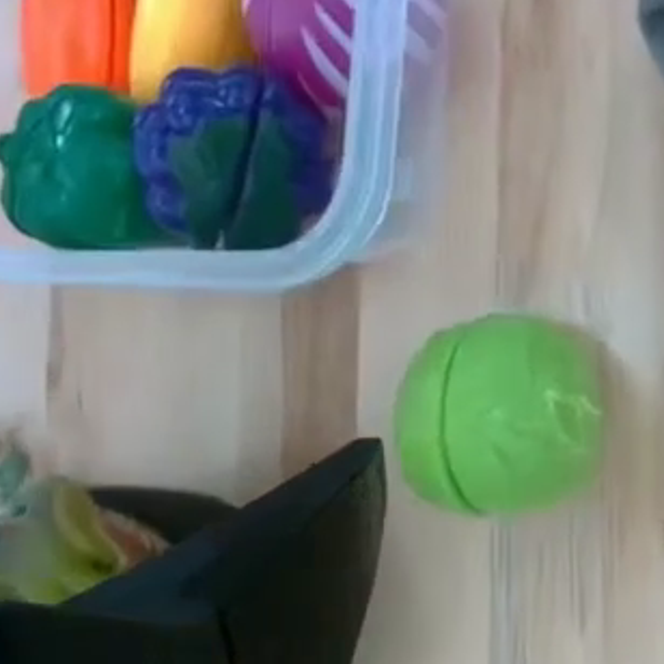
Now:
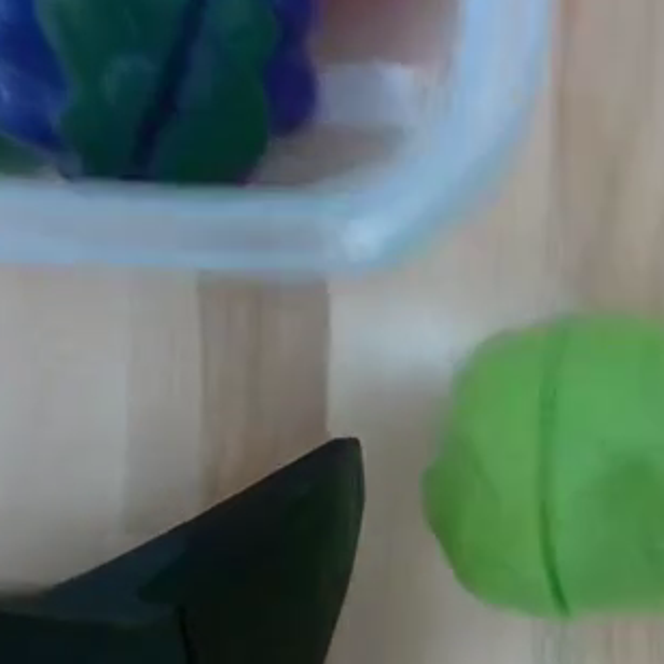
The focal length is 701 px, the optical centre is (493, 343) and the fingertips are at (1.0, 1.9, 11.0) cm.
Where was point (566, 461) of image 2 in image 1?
[455, 410]
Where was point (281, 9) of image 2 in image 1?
[299, 141]
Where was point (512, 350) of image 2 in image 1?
[439, 339]
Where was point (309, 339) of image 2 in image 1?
[346, 341]
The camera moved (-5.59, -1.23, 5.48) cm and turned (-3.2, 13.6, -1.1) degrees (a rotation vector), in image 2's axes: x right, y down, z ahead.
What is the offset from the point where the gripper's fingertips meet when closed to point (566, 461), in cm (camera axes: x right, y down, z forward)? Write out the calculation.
Same point in image 1: (455, 410)
Lens distortion: small
Corrected for the turn = (455, 410) rotated by (3.2, -13.6, 1.1) degrees = (282, 370)
Parallax in x = 282 − 566 = -284 px
Pixels from centre = 282 − 493 = -211 px
Depth = (focal length × move right − pixels from centre × move ahead) ÷ parallax = (701 × (-5.59) − (-211) × 5.48) ÷ (-284) = (-3918.59 − (-1156.28)) ÷ (-284) = -2762.31 ÷ (-284) = 9.7 cm
Right of the camera = (x − centre x) × depth ÷ focal length = (566 − 493) × 9.7 ÷ 701 = 1.0 cm
Down from the camera = (y − centre y) × depth ÷ focal length = (461 − 343) × 9.7 ÷ 701 = 1.6 cm
From the fingertips = (right, down, depth) − fingertips = (1.0, 1.6, 9.7) − (1.0, 1.9, 11.0) = (0.0, -0.3, -1.3) cm
If I closed now, would that point be between the fingertips? yes
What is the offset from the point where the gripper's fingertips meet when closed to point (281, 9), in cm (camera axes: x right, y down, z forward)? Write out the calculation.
Same point in image 1: (299, 141)
Lens distortion: small
Corrected for the turn = (299, 141) rotated by (3.2, -13.6, 1.1) degrees = (102, 68)
Parallax in x = 102 − 281 = -179 px
Pixels from centre = 102 − 493 = -391 px
Depth = (focal length × move right − pixels from centre × move ahead) ÷ parallax = (701 × (-5.59) − (-391) × 5.48) ÷ (-179) = (-3918.59 − (-2142.68)) ÷ (-179) = -1775.91 ÷ (-179) = 9.9 cm
Right of the camera = (x − centre x) × depth ÷ focal length = (281 − 493) × 9.9 ÷ 701 = -3.0 cm
Down from the camera = (y − centre y) × depth ÷ focal length = (9 − 343) × 9.9 ÷ 701 = -4.7 cm
From the fingertips = (right, down, depth) − fingertips = (-3.0, -4.7, 9.9) − (1.0, 1.9, 11.0) = (-4.0, -6.6, -1.1) cm
If I closed now, would that point be between the fingertips? no
